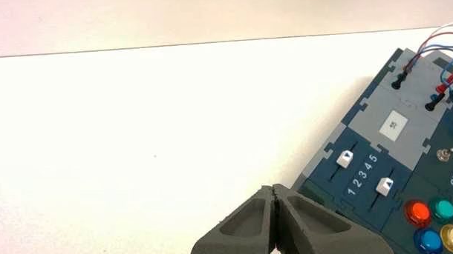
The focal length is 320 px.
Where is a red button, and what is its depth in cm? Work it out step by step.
Pixel: (417, 209)
Edges: (417, 200), (417, 226)
Apparent span = 226 − 200 = 26 px
Real span ≈ 3.1 cm
Depth = focal length × real span / apparent span = 320 × 3.1 / 26 = 38.2 cm
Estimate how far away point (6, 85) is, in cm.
48.8
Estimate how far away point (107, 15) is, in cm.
49.4
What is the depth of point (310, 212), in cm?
10.3
